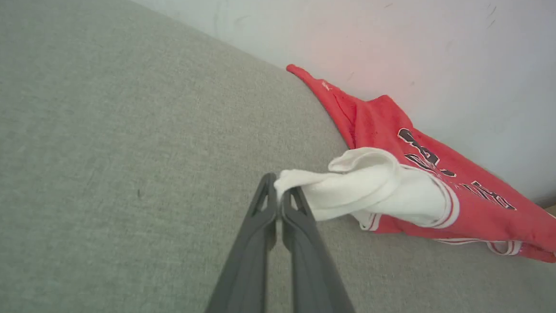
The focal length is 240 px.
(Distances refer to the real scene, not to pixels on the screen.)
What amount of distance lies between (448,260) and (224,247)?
240mm

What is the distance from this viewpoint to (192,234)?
15.2cm

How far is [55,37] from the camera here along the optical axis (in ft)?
0.660

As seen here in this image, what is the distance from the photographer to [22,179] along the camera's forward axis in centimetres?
13.1

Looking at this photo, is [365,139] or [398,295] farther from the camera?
[365,139]

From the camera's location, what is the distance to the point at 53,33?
20.1 centimetres

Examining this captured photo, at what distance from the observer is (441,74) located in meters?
0.440

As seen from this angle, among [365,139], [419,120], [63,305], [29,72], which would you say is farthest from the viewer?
[419,120]

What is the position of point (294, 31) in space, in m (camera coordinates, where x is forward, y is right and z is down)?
(0.384, 0.026, -0.210)

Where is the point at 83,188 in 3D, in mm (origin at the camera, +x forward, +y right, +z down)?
(142, -117, 19)

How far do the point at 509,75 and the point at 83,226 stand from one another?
68.4cm

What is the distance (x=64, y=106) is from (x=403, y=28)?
455 millimetres

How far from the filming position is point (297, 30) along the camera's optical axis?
384mm

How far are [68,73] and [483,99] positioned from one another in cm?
69.6

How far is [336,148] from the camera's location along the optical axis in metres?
0.282

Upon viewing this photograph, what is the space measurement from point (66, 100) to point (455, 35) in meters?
0.536

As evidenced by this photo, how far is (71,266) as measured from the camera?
120 millimetres

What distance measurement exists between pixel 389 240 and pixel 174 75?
0.266m

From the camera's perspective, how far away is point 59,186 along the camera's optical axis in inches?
5.40

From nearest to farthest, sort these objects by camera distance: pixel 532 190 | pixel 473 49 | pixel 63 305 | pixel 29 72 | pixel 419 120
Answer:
pixel 63 305
pixel 29 72
pixel 473 49
pixel 419 120
pixel 532 190

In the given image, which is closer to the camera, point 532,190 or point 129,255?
point 129,255

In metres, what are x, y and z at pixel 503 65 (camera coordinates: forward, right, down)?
(0.418, 0.439, -0.177)

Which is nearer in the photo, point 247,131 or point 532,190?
point 247,131
